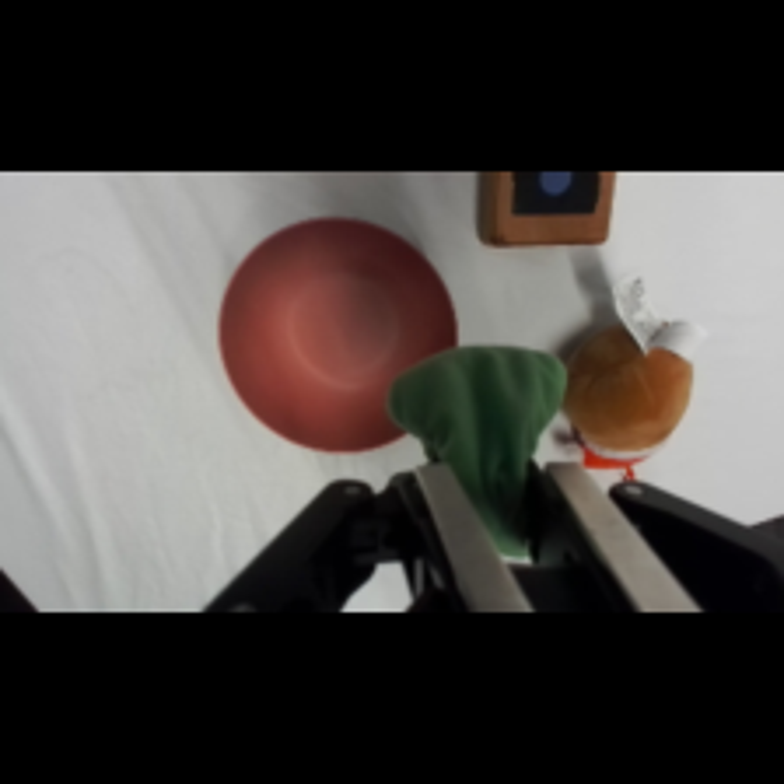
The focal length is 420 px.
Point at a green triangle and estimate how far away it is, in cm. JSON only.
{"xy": [484, 425], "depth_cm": 13.0}
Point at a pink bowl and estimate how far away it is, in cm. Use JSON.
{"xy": [337, 330], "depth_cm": 35.8}
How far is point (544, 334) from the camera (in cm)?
36.4
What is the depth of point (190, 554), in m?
0.431
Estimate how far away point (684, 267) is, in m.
0.348
